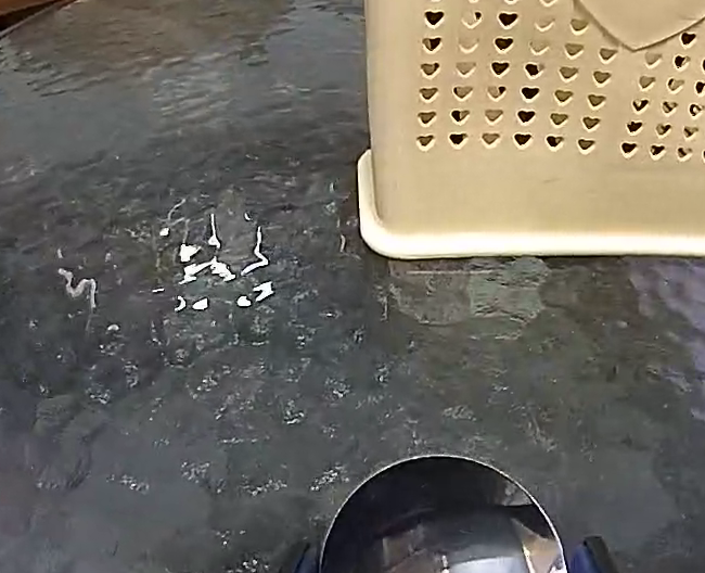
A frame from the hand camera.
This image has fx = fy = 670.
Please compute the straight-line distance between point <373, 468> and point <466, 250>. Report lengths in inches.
3.0
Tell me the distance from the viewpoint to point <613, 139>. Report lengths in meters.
0.172
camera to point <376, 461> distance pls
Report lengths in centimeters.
14.9
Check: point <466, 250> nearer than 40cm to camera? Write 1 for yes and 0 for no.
1
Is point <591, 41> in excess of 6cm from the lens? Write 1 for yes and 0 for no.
1
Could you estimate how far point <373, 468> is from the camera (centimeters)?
14.8
